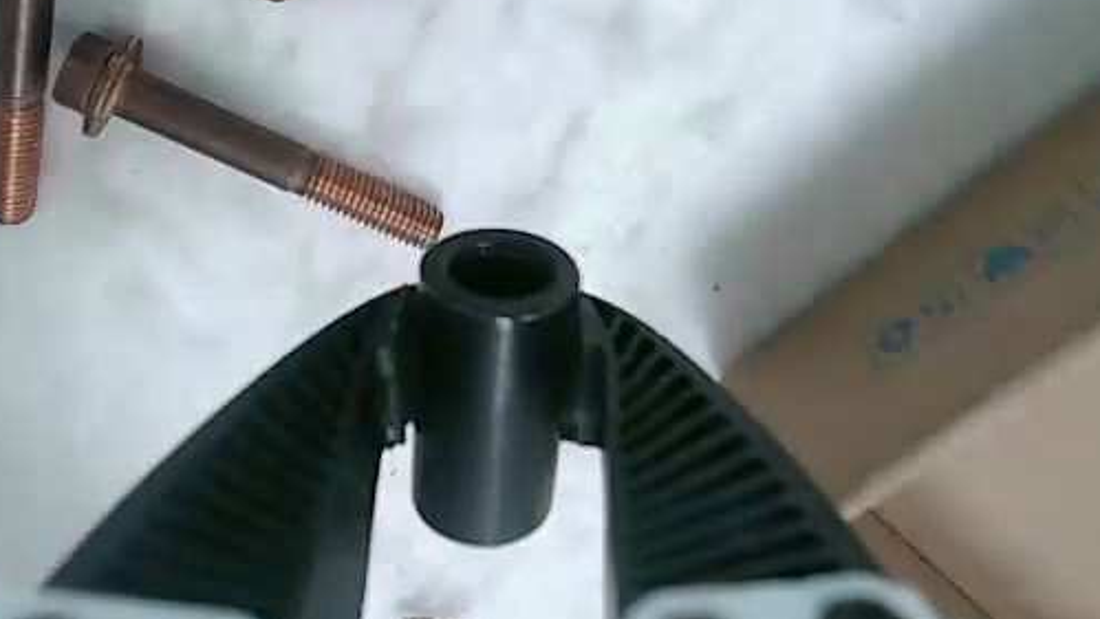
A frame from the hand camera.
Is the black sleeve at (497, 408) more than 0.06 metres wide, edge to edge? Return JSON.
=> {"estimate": false}
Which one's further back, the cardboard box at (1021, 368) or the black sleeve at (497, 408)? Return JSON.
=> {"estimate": "cardboard box"}
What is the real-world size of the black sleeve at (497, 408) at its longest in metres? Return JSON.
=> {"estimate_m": 0.042}
